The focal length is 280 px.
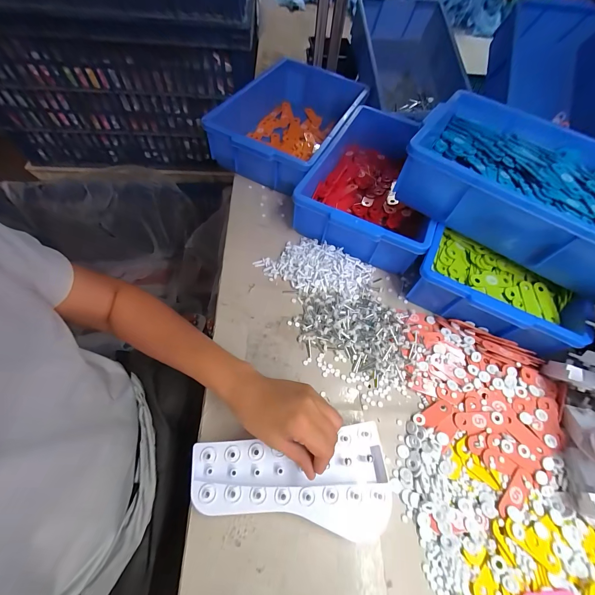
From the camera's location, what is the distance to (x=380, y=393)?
1.360 ft

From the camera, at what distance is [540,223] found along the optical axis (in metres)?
0.38

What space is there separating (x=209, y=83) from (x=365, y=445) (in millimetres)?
1006

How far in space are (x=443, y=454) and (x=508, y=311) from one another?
218 mm

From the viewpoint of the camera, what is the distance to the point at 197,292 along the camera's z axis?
49.33 inches

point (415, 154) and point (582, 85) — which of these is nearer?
point (415, 154)

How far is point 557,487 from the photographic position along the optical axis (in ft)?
1.17

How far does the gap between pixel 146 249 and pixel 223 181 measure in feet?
1.45

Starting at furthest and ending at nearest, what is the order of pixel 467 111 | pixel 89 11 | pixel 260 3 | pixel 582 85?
pixel 260 3, pixel 582 85, pixel 89 11, pixel 467 111

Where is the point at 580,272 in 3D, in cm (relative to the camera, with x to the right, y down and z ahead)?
(40.5, -3.5, 39.5)

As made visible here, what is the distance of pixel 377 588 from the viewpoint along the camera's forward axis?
310 millimetres

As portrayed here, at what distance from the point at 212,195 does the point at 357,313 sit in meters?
0.82

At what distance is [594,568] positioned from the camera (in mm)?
321

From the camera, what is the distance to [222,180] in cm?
104.3

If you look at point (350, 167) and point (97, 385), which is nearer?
point (97, 385)

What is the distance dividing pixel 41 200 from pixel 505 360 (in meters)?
1.38

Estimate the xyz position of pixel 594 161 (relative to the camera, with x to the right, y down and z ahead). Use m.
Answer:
(0.498, -0.228, 0.463)

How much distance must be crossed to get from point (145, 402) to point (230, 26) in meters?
0.88

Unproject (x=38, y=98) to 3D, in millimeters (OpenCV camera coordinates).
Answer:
(-763, -586, 812)

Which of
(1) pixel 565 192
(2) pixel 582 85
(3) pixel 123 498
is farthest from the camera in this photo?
(2) pixel 582 85

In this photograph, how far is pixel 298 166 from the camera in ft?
1.69

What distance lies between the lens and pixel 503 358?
0.43 metres
